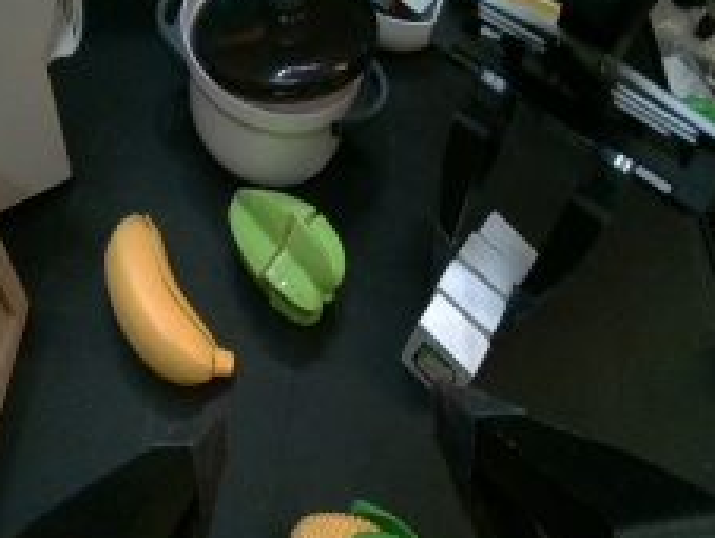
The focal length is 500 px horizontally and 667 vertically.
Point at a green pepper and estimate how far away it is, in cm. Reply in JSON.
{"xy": [295, 251], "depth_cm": 29.2}
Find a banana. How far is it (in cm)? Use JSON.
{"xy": [159, 299], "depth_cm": 26.7}
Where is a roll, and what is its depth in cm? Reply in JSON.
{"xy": [488, 286], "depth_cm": 29.4}
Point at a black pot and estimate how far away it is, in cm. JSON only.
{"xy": [289, 71], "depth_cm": 29.5}
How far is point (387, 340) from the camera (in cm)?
32.2
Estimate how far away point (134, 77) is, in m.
0.37
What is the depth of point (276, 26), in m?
0.31
